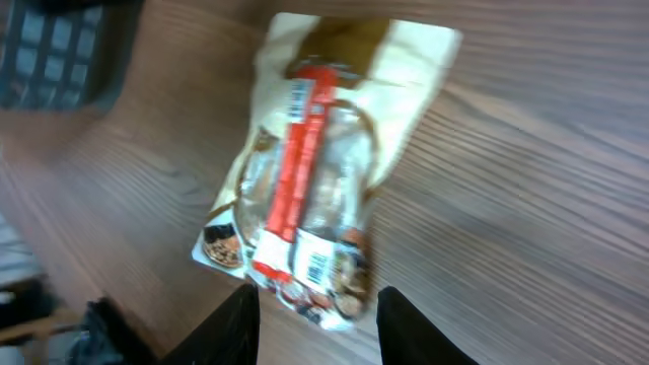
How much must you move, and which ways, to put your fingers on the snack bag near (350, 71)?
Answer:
0.019 metres to the right; 0.046 metres up; 0.167 metres forward.
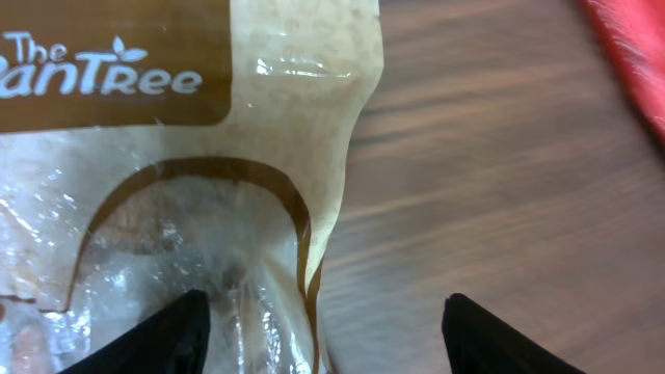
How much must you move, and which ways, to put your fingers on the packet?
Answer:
0.046 metres to the left; 0.051 metres up; 0.034 metres forward.
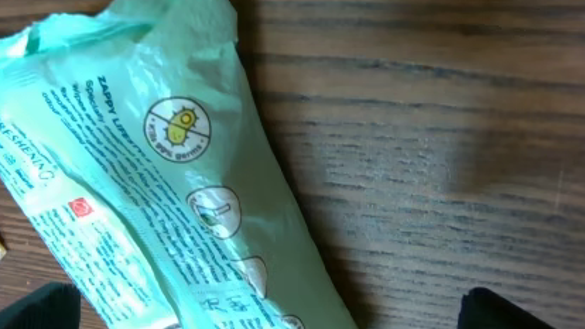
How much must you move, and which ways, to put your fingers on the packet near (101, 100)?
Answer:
0.033 metres to the left; 0.041 metres up; 0.013 metres forward.
